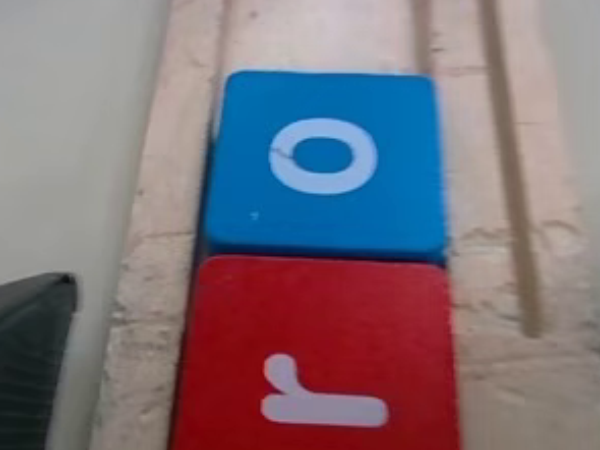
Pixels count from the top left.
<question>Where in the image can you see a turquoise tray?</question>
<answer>can't see any turquoise tray</answer>
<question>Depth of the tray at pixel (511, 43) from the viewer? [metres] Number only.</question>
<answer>0.126</answer>
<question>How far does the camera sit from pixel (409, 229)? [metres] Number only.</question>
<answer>0.097</answer>
